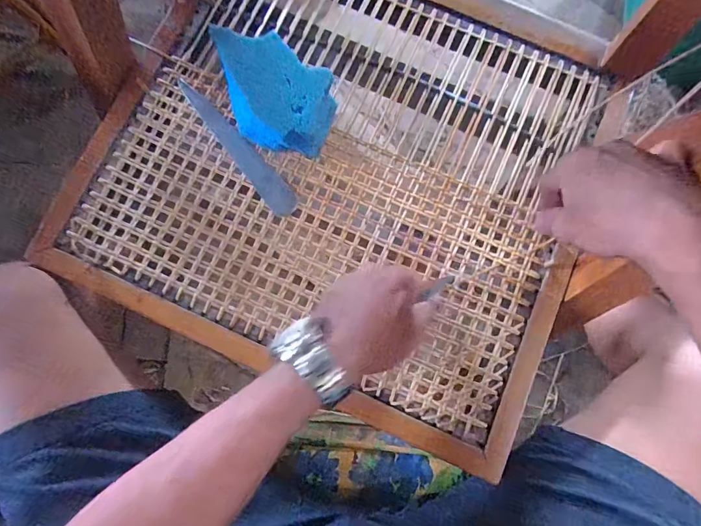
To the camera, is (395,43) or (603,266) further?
(395,43)

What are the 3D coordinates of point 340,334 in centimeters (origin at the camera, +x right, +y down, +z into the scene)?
(-0.8, 5.2, 30.1)

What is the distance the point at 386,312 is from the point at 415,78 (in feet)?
0.915

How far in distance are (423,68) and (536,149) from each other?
14.9 centimetres

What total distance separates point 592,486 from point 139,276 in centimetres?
47.6

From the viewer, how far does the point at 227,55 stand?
386mm

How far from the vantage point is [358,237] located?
41.8cm

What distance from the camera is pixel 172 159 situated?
426mm

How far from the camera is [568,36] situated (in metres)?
0.466

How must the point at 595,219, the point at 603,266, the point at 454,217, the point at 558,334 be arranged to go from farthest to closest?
the point at 558,334
the point at 454,217
the point at 603,266
the point at 595,219

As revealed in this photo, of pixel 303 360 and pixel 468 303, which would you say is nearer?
pixel 303 360

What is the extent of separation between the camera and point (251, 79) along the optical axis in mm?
384

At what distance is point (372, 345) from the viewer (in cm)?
30.1

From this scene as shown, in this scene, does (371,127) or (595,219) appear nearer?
(595,219)

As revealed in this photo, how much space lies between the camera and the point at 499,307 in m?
0.406

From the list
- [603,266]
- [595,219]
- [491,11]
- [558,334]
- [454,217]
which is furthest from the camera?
[558,334]

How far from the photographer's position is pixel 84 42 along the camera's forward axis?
0.380 metres

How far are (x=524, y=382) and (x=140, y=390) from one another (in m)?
0.373

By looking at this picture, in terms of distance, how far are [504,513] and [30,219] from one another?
117.2cm

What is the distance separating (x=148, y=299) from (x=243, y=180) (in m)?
0.149

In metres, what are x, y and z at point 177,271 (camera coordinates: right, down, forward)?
(-0.171, 0.008, 0.408)

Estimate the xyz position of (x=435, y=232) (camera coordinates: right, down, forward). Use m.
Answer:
(0.086, -0.031, 0.419)

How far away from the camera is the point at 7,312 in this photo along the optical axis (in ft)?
1.176
